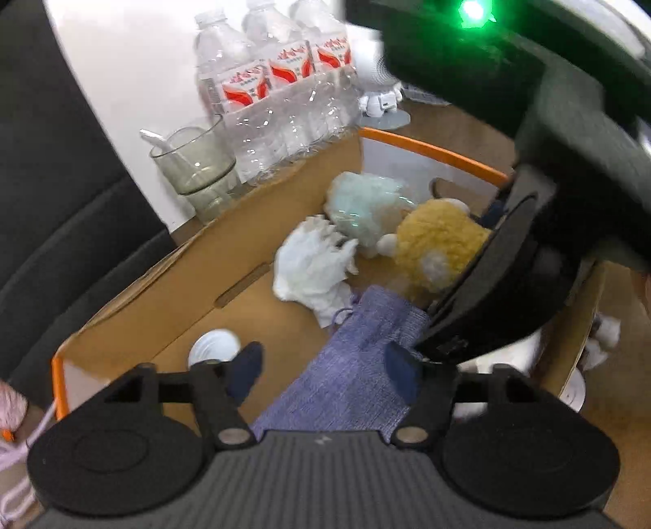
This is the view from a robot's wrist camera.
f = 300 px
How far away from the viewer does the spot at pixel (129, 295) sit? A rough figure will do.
About 18 centimeters
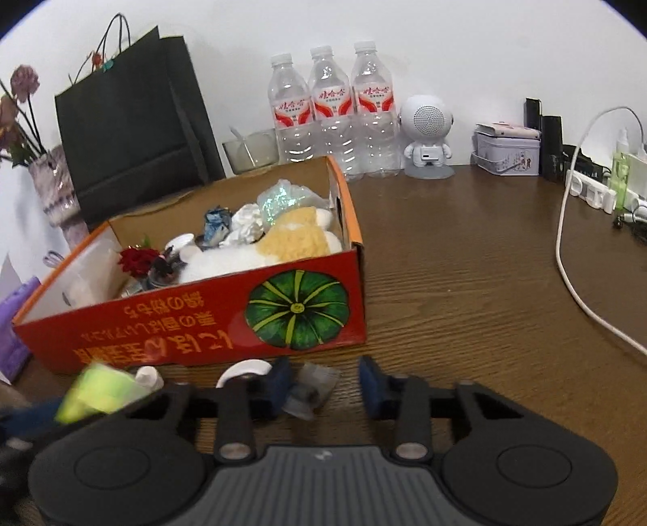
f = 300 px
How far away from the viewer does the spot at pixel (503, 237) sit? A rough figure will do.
About 26 centimeters
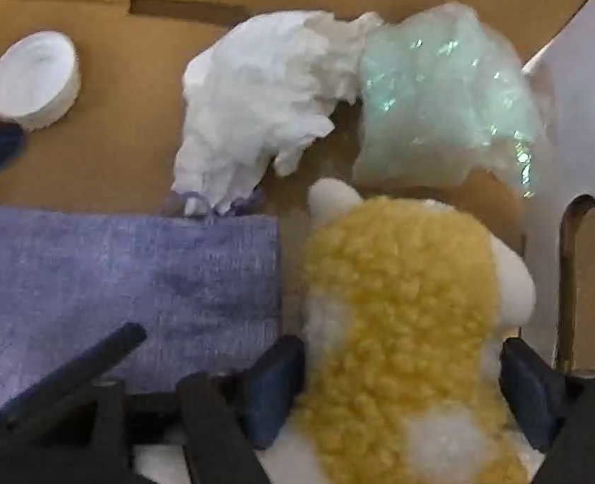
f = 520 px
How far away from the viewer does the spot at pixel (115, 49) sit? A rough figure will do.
About 20 centimeters
